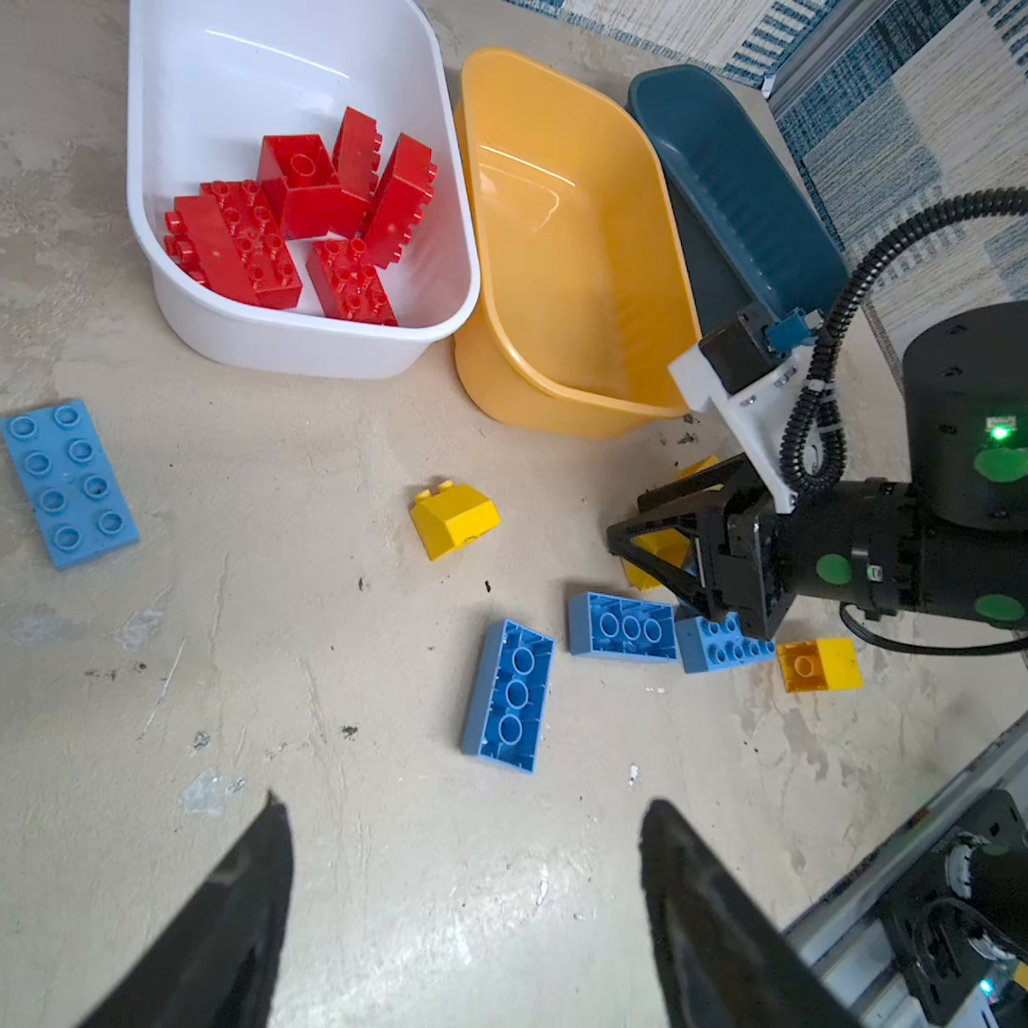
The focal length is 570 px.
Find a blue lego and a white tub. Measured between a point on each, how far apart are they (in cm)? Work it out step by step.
Blue lego: pixel (84, 519), depth ≈ 24.0 cm
White tub: pixel (238, 69), depth ≈ 35.7 cm
Gap across the image ≈ 25.7 cm
Depth gap = 35.7 − 24.0 = 11.7 cm
Distance = √(gap across the image² + depth gap²) = √(25.7² + 11.7²) = 28.2 cm
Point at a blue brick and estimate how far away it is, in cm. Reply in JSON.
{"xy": [621, 630], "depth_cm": 33.1}
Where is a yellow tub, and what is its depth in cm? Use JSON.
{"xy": [576, 333], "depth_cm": 41.9}
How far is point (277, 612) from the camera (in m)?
0.271
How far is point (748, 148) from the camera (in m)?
0.524
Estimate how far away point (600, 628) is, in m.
0.323
